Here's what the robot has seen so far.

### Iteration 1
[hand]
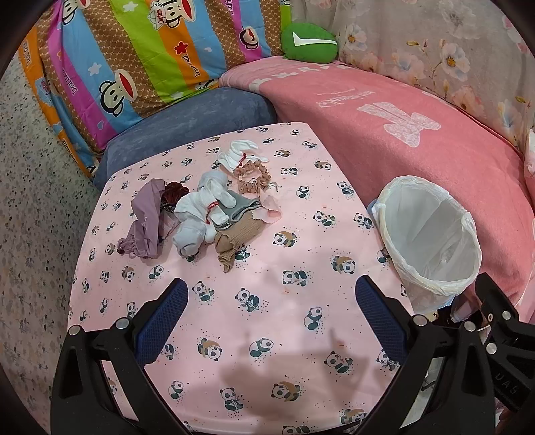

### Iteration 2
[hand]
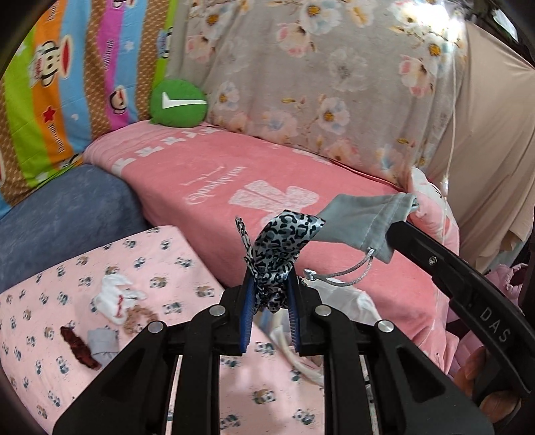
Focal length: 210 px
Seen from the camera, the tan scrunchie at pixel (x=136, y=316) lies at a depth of 0.270 meters.
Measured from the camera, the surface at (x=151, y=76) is 0.763 meters away.
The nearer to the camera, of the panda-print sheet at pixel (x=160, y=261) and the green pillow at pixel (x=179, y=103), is the panda-print sheet.
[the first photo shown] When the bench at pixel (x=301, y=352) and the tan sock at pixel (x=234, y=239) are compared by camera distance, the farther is the tan sock.
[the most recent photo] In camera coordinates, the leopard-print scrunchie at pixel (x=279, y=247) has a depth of 0.104 meters.
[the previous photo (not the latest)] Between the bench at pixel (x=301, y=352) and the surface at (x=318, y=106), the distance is 0.608 meters.
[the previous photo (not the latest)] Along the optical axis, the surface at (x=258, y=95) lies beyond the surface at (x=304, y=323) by 0.510 meters.
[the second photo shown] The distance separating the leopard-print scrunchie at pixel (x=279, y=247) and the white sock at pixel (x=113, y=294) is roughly 0.368 meters.
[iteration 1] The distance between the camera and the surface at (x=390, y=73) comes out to 0.755 meters.
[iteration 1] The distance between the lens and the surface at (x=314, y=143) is 0.479 meters.
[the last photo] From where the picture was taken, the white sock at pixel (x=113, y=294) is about 0.279 meters away.
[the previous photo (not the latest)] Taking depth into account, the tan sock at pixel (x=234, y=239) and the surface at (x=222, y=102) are 0.718 meters apart.
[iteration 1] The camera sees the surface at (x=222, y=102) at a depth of 0.760 meters.
